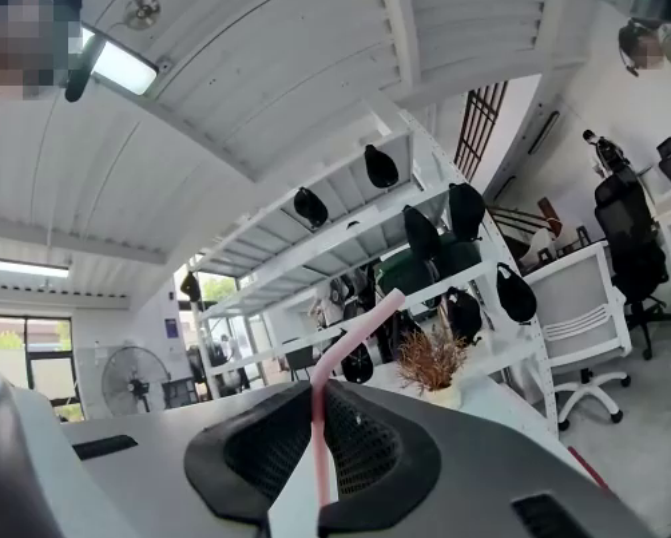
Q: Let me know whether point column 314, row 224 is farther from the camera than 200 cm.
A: Nope
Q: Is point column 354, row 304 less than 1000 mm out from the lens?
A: Nope
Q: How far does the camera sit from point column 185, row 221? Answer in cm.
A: 219 cm
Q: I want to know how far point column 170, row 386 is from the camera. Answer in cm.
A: 283 cm
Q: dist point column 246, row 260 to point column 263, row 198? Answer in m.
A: 0.87 m
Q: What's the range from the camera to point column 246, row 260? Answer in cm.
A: 171 cm
